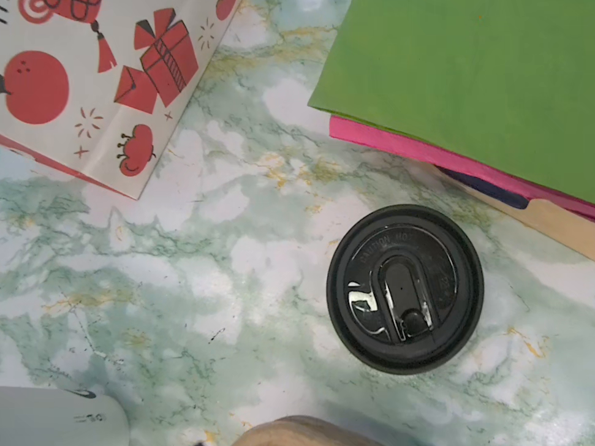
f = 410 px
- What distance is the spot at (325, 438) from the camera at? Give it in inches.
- Roughly 7.9 inches.
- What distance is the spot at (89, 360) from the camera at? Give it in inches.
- Roughly 13.6 inches.
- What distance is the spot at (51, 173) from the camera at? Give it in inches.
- Roughly 16.1 inches.
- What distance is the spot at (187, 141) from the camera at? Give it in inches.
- Roughly 14.7 inches.
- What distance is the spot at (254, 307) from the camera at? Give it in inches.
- Roughly 12.2 inches.
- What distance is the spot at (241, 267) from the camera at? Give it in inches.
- Roughly 12.7 inches.
